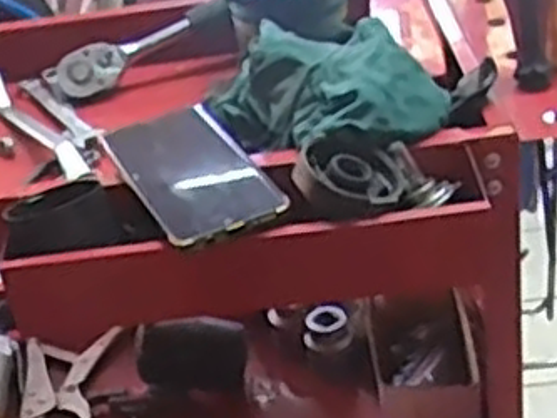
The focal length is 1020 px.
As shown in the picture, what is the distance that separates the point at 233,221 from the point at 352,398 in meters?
0.421

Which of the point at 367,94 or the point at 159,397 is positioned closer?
the point at 367,94

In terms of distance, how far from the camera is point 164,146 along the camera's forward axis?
67.9 centimetres

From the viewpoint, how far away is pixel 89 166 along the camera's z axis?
0.784 m

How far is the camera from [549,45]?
728 millimetres

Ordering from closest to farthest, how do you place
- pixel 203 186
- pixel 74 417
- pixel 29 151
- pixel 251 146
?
pixel 203 186 < pixel 251 146 < pixel 29 151 < pixel 74 417

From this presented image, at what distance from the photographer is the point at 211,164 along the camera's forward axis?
661mm

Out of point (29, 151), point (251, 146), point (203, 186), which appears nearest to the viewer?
point (203, 186)

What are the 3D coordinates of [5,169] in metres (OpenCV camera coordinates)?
(-0.218, -0.031, 0.816)

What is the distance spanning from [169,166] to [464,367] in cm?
40.0

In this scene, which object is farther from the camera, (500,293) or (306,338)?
(306,338)

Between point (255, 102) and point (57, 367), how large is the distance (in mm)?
455

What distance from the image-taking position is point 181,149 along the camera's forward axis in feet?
2.221

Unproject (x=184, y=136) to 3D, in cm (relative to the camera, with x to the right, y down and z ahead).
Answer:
(-6.4, -4.9, 69.6)

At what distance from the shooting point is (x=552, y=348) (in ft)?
4.787

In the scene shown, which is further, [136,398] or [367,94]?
[136,398]

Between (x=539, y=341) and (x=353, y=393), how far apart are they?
579 millimetres

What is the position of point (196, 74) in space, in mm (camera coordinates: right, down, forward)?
(-75, -123, 939)

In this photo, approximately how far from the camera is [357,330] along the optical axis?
0.986 metres

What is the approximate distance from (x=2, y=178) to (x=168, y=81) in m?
0.202

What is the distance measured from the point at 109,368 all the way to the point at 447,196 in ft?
1.665

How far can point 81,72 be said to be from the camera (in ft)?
2.937

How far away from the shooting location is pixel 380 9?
87.7cm
